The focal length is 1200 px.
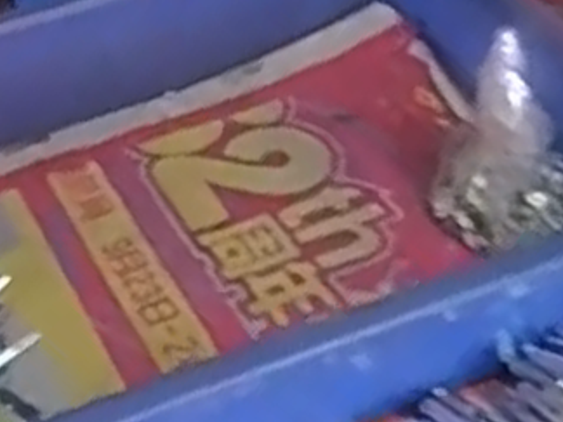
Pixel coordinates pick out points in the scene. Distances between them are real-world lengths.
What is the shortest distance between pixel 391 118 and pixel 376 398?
21.4 centimetres

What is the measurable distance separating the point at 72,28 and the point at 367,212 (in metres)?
0.185

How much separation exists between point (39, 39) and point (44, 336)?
17.9 cm

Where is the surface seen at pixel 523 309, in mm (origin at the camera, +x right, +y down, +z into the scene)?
(97, 40, 498)

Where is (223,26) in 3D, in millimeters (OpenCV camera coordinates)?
(-33, -102, 673)

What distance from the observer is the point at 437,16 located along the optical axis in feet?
2.322

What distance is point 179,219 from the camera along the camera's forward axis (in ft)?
1.949

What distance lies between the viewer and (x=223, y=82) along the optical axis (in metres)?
0.677

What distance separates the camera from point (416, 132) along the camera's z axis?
656 millimetres

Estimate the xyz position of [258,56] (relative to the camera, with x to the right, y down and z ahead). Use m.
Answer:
(-0.014, -0.087, 0.685)

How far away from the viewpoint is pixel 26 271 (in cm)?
55.8

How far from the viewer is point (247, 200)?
60.9 cm

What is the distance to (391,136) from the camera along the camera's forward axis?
65.3cm

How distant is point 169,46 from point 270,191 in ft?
0.359

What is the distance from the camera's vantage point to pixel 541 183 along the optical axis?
57.4cm

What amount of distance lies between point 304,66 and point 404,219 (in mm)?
132

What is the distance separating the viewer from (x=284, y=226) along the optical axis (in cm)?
59.2

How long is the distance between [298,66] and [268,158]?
7.3 cm
